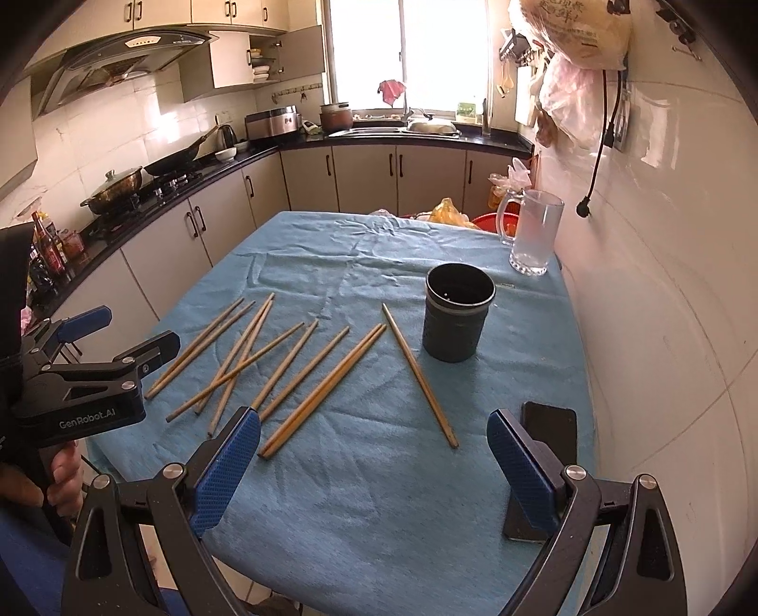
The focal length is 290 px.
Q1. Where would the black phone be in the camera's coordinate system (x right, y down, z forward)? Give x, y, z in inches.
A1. (7.9, 4.4, 10.9)

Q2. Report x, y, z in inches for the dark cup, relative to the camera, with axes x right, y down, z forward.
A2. (4.3, -1.8, 13.9)

